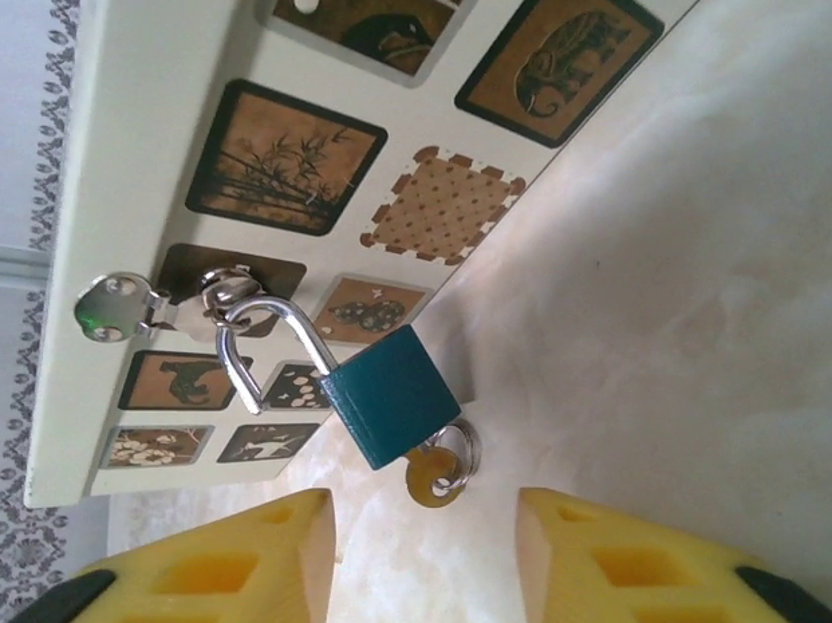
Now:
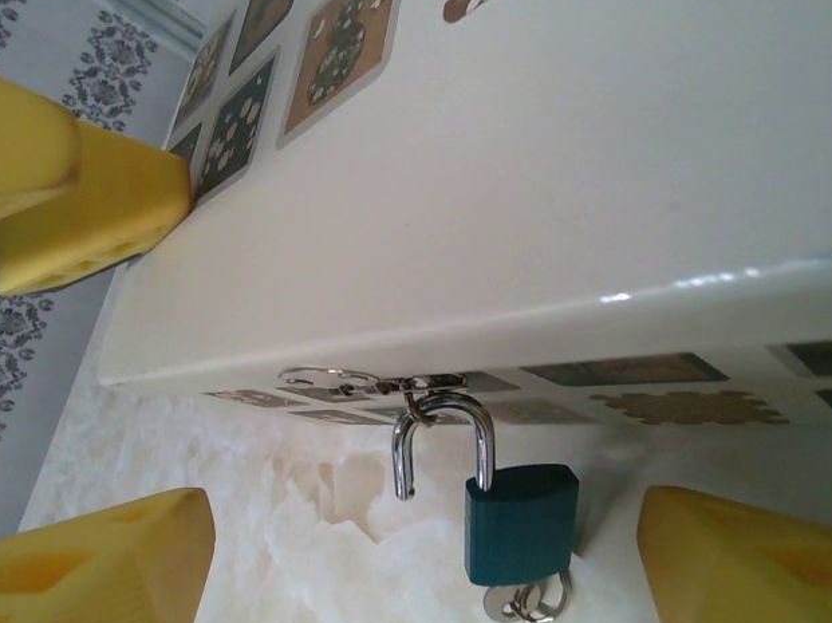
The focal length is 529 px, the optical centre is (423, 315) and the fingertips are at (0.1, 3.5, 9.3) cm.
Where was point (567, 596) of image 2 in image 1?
[475, 447]
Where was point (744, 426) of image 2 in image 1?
[508, 211]
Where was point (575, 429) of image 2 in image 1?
[418, 318]
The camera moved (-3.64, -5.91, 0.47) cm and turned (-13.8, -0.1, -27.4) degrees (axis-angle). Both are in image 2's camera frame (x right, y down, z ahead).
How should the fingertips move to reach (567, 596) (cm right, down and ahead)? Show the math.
In image 1: (475, 447)
Lens distortion: small
Corrected for the turn = (475, 447) rotated by (13.8, 0.1, 27.4) degrees = (439, 331)
Shift in y = 331 - 596 = -265 px
Pixels from centre = 331 - 315 = 16 px
Depth = (focal length · move down - pixels from centre · move ahead) / shift = (529 · (-5.91) - 16 · 0.47) / (-265) = (-3126.39 - 7.52) / (-265) = -3133.91 / (-265) = 11.8 cm
Right of the camera = (x - centre x) · depth / focal length = (567 - 423) · 11.8 / 529 = 3.2 cm
Down from the camera = (y - centre y) · depth / focal length = (596 - 315) · 11.8 / 529 = 6.3 cm
From the fingertips = (right, down, depth) - fingertips = (3.2, 6.3, 11.8) - (0.1, 3.5, 9.3) = (3.1, 2.8, 2.5) cm
Between the fingers? no
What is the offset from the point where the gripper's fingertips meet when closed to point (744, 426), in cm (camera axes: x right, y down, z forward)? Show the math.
In image 1: (508, 211)
Lens distortion: small
Corrected for the turn = (508, 211) rotated by (13.8, 0.1, 27.4) degrees = (587, 131)
Shift in y = 131 - 426 = -295 px
Pixels from centre = 131 - 315 = -184 px
Depth = (focal length · move down - pixels from centre · move ahead) / shift = (529 · (-5.91) - (-184) · 0.47) / (-295) = (-3126.39 - (-86.48)) / (-295) = -3039.91 / (-295) = 10.3 cm
Right of the camera = (x - centre x) · depth / focal length = (744 - 423) · 10.3 / 529 = 6.3 cm
Down from the camera = (y - centre y) · depth / focal length = (426 - 315) · 10.3 / 529 = 2.2 cm
From the fingertips = (right, down, depth) - fingertips = (6.3, 2.2, 10.3) - (0.1, 3.5, 9.3) = (6.2, -1.3, 1.0) cm
Between the fingers? no
